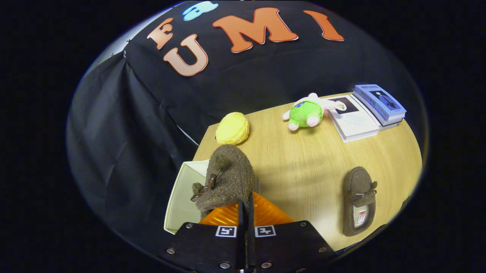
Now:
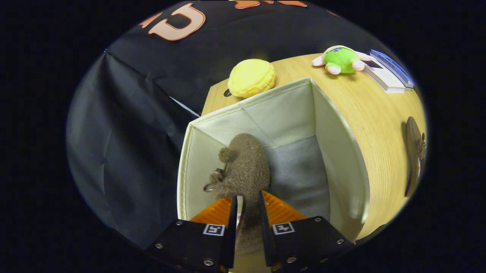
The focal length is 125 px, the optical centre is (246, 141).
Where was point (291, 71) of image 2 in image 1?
[265, 123]
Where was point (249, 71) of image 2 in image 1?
[228, 126]
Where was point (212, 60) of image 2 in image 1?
[213, 102]
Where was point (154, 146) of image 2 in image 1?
[157, 163]
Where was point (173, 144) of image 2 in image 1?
[173, 164]
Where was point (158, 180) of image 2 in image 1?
[154, 189]
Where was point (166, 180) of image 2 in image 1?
[160, 191]
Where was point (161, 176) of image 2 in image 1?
[158, 187]
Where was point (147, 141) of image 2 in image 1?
[152, 158]
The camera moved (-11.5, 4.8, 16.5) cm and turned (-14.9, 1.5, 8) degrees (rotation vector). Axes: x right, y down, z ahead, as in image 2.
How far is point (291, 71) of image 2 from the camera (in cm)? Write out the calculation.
In image 1: (265, 123)
Lens distortion: too large to triangulate
Estimated depth ≈ 37.4 cm
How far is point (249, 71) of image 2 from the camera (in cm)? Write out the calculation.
In image 1: (228, 126)
Lens distortion: too large to triangulate
Estimated depth ≈ 31.3 cm
